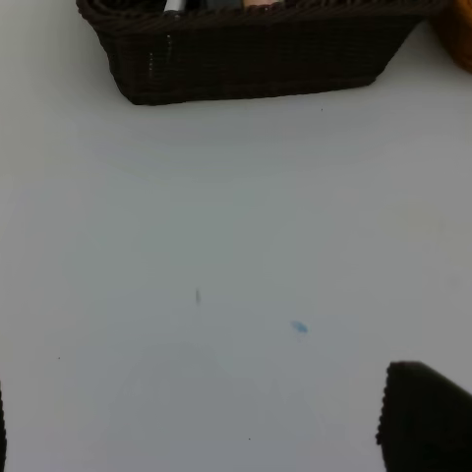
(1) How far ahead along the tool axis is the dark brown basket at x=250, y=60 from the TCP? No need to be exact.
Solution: about 16 inches
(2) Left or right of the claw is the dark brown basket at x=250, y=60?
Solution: right
